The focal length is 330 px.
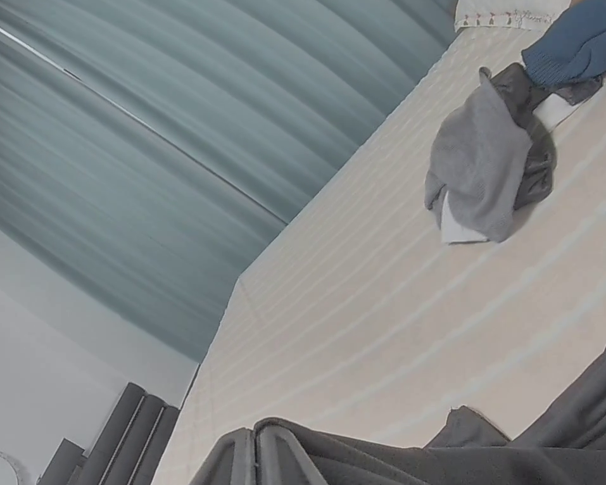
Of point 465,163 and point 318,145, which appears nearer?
point 465,163

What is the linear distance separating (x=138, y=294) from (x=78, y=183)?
0.966 m

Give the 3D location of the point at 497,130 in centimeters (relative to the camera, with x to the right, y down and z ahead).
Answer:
(26.0, -14.8, 40.0)

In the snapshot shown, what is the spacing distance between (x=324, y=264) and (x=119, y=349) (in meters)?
2.219

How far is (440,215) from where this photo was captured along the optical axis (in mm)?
535

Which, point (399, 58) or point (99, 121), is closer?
point (399, 58)

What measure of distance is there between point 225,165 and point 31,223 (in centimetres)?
173.9

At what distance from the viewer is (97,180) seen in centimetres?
180.0

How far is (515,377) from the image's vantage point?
28.8cm

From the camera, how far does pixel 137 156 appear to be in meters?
1.704

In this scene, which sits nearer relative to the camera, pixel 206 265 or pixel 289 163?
pixel 289 163

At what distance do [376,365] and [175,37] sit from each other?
1648 millimetres

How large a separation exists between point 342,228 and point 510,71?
57.8cm

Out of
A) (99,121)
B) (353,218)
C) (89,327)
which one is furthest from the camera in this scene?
(89,327)

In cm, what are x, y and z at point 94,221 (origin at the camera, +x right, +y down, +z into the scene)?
(-142.1, -15.8, 196.7)

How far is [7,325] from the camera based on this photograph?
1.936 m

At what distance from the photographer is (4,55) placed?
1356 mm

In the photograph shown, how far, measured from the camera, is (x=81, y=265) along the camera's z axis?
2204 mm

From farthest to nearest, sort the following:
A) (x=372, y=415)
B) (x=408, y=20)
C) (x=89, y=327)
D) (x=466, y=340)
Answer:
(x=89, y=327) > (x=408, y=20) > (x=372, y=415) > (x=466, y=340)

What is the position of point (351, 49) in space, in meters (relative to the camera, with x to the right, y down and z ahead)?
(0.238, -0.865, 1.374)

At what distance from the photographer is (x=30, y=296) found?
1988mm

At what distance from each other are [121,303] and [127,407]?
840mm

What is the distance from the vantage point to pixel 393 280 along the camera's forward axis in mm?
574
